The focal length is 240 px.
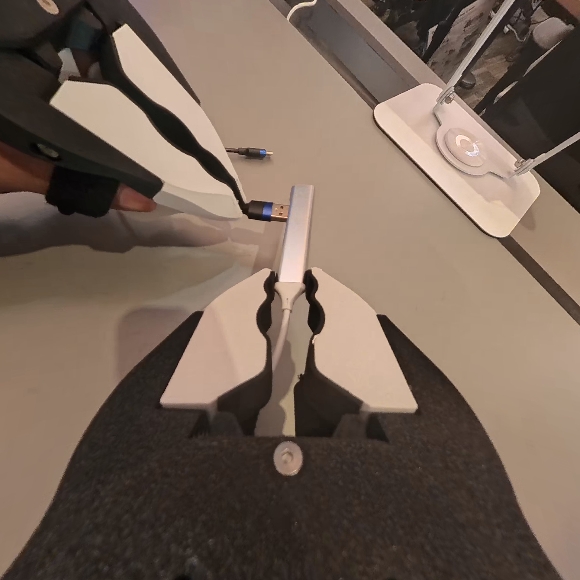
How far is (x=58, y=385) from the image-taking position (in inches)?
5.70

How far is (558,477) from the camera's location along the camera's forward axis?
0.671ft

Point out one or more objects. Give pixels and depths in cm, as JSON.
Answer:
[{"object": "tabletop", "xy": [376, 282], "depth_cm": 22.6}]

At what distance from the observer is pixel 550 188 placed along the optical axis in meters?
0.354

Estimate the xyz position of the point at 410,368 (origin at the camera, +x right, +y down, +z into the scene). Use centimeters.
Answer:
(3.6, 2.4, 7.3)

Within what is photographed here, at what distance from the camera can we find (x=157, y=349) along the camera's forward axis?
0.078 metres

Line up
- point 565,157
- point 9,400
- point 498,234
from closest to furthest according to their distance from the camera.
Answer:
1. point 9,400
2. point 498,234
3. point 565,157

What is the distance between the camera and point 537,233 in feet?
1.020

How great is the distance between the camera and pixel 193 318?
0.090 m

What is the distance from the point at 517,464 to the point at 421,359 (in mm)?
226

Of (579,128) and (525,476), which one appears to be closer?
(525,476)

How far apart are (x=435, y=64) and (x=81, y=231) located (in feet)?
5.524

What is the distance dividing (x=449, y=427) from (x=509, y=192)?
1.291 ft

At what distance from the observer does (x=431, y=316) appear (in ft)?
0.749

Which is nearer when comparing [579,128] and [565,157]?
[579,128]

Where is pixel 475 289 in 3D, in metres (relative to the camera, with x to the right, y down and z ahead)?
(0.193, 0.000, 0.253)

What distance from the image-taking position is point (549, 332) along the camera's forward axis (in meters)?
0.258

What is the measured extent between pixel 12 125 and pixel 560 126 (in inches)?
46.73
